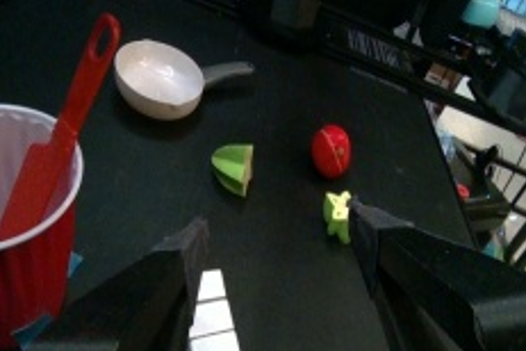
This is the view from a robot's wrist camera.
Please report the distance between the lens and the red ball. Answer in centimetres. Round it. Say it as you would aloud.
Forty-nine centimetres.

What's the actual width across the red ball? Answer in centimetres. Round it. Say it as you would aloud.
Five centimetres.

